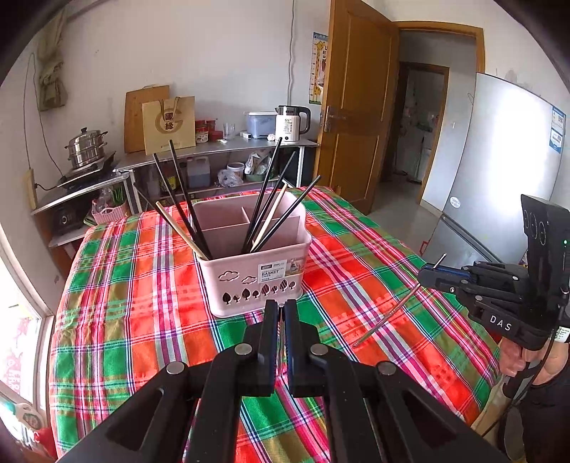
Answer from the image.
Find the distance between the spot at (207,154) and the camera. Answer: From where the picture was taken, the spot at (207,154) is about 1017 millimetres away.
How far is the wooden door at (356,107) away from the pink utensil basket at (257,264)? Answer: A straight line from the wooden door at (356,107) to the pink utensil basket at (257,264) would be 1513 millimetres long.
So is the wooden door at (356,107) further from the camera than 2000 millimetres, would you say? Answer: No
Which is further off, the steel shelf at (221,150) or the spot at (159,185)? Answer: Comparing the steel shelf at (221,150) with the spot at (159,185), the object at greater depth is the spot at (159,185).
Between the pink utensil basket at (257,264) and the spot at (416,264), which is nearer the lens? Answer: Looking at the spot at (416,264) and the pink utensil basket at (257,264), the camera sits closer to the pink utensil basket at (257,264).
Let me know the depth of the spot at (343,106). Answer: The depth of the spot at (343,106) is 1186 millimetres.
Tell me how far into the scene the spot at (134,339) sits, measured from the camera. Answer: The spot at (134,339) appears at a camera distance of 244 millimetres.
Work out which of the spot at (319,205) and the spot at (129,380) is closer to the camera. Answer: Of the spot at (319,205) and the spot at (129,380), the one in front from the camera's view is the spot at (129,380).
